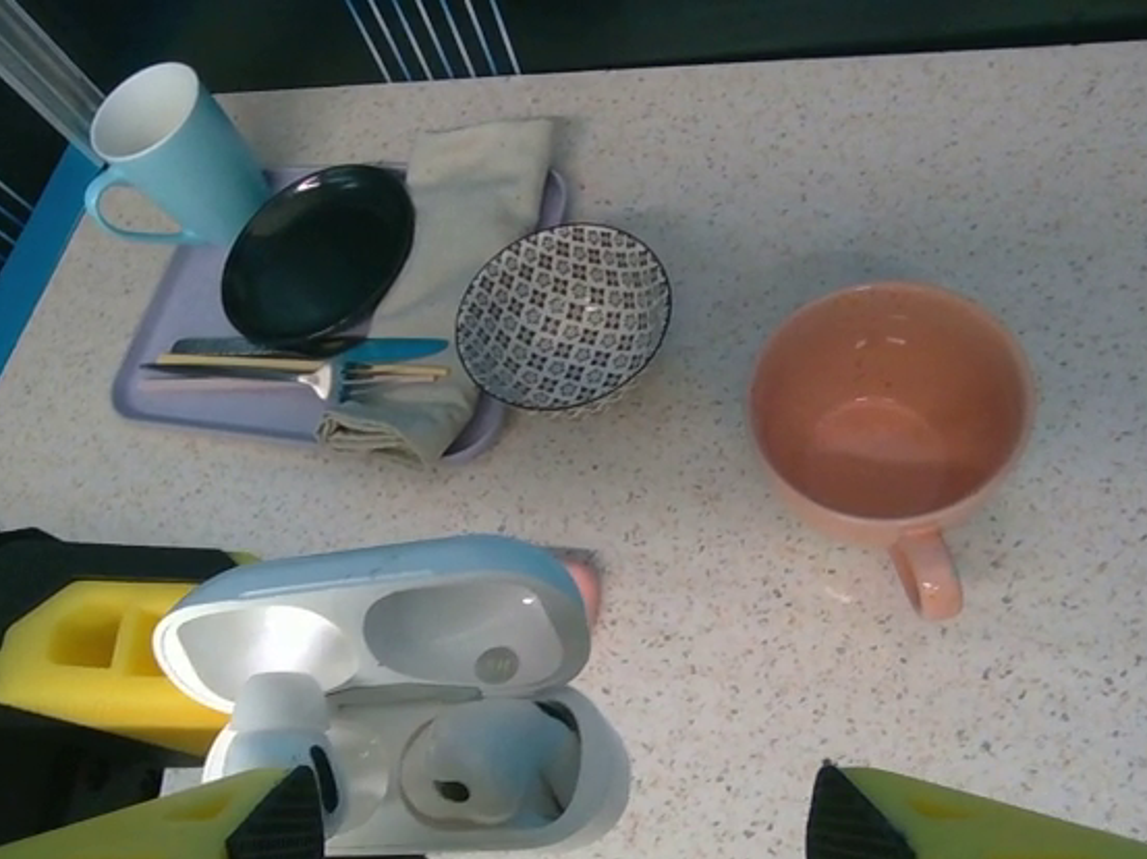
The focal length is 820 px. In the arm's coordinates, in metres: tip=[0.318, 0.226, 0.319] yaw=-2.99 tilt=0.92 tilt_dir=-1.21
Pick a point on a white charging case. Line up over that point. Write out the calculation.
White charging case: pixel (600, 781)
Going straight down, the gripper lands at: (595, 817)
Gap right in the image ≈ 0.001 m
Gap up in the image ≈ 0.005 m
Image right, in the arm's axes = (cos(yaw), sin(yaw)) = (cos(-2.99), sin(-2.99)) = (-0.989, -0.151)
Image up, in the arm's axes = (-sin(yaw), cos(yaw)) = (0.151, -0.989)
Move = gap right × image right + gap up × image up = 0.001 × (-0.989, -0.151) + 0.005 × (0.151, -0.989) = (0.000, -0.005) m
New position = tip + move = (0.318, 0.226) + (0.000, -0.005) = (0.318, 0.221) m
Length of the move = √(0.000² + (-0.005)²) = 0.005 m
Lined up to begin with (within 0.02 m)? 0.005 < 0.02, so yes
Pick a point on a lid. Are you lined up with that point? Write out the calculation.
Lid: pixel (382, 623)
Going straight down, the gripper lands at: (595, 817)
Gap right in the image ≈ -0.022 m
Gap up in the image ≈ 0.023 m
Image right, in the arm's axes = (cos(yaw), sin(yaw)) = (cos(-2.99), sin(-2.99)) = (-0.989, -0.151)
Image up, in the arm's axes = (-sin(yaw), cos(yaw)) = (0.151, -0.989)
Move = gap right × image right + gap up × image up = -0.022 × (-0.989, -0.151) + 0.023 × (0.151, -0.989) = (0.025, -0.019) m
New position = tip + move = (0.318, 0.226) + (0.025, -0.019) = (0.343, 0.207) m
Length of the move = √(0.025² + (-0.019)²) = 0.031 m
Lined up (within 0.02 m)? 0.031 ≥ 0.02, so no
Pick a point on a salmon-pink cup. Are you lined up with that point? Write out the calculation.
Salmon-pink cup: pixel (890, 416)
Going straight down, the gripper lands at: (595, 817)
Gap right in the image ≈ 0.094 m
Gap up in the image ≈ 0.205 m
Image right, in the arm's axes = (cos(yaw), sin(yaw)) = (cos(-2.99), sin(-2.99)) = (-0.989, -0.151)
Image up, in the arm's axes = (-sin(yaw), cos(yaw)) = (0.151, -0.989)
Move = gap right × image right + gap up × image up = 0.094 × (-0.989, -0.151) + 0.205 × (0.151, -0.989) = (-0.062, -0.217) m
New position = tip + move = (0.318, 0.226) + (-0.062, -0.217) = (0.256, 0.009) m
Length of the move = √((-0.062)² + (-0.217)²) = 0.226 m
Lined up (within 0.02 m)? 0.226 ≥ 0.02, so no
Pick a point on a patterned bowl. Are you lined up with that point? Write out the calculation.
Patterned bowl: pixel (565, 316)
Going straight down, the gripper lands at: (595, 817)
Gap right in the image ≈ -0.072 m
Gap up in the image ≈ 0.296 m
Image right, in the arm's axes = (cos(yaw), sin(yaw)) = (cos(-2.99), sin(-2.99)) = (-0.989, -0.151)
Image up, in the arm's axes = (-sin(yaw), cos(yaw)) = (0.151, -0.989)
Move = gap right × image right + gap up × image up = -0.072 × (-0.989, -0.151) + 0.296 × (0.151, -0.989) = (0.116, -0.282) m
New position = tip + move = (0.318, 0.226) + (0.116, -0.282) = (0.434, -0.056) m
Length of the move = √(0.116² + (-0.282)²) = 0.305 m
Lined up (within 0.02 m)? 0.305 ≥ 0.02, so no
